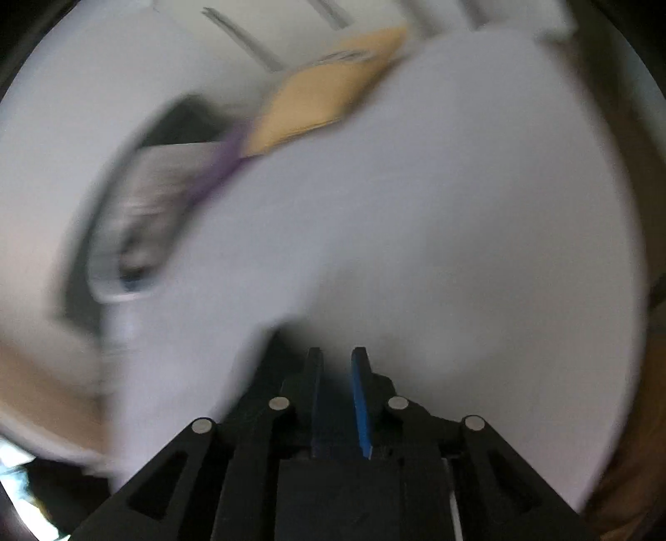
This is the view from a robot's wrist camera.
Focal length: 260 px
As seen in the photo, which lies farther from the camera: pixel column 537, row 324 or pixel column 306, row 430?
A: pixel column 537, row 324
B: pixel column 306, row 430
A

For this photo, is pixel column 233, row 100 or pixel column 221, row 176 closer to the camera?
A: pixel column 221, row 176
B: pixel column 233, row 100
A

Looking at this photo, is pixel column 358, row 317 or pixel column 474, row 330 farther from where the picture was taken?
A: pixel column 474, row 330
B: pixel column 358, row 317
B

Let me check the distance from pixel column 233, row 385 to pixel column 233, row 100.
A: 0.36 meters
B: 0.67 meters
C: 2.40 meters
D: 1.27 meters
C

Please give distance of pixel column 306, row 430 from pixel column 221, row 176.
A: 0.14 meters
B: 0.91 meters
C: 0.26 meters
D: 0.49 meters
B

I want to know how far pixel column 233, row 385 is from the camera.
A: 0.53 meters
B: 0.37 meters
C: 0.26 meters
C

